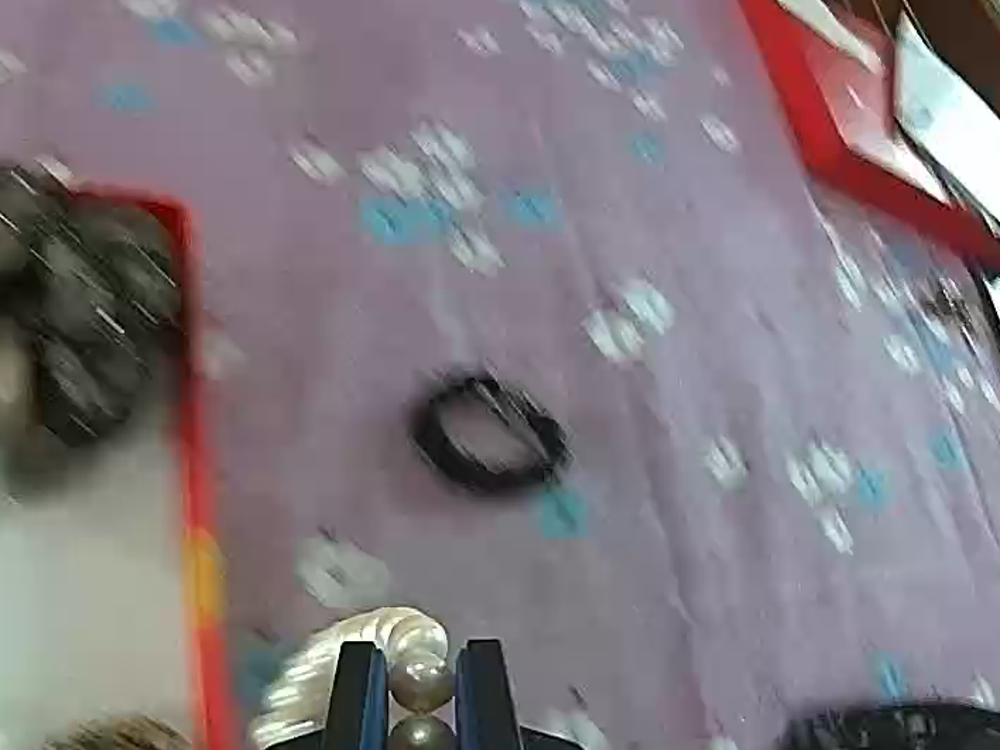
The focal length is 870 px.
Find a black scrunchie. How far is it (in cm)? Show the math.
Pixel: (480, 476)
Endpoints: (421, 401), (554, 476)
Apparent size = sqrt((554 - 421)^2 + (476 - 401)^2) = 153 px
Real size: about 5.6 cm
Depth = focal length * real size / apparent size = 870 * 5.6 / 153 = 31.8 cm
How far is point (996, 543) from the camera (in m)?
0.419
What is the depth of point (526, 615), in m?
0.294
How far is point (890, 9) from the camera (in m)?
1.016
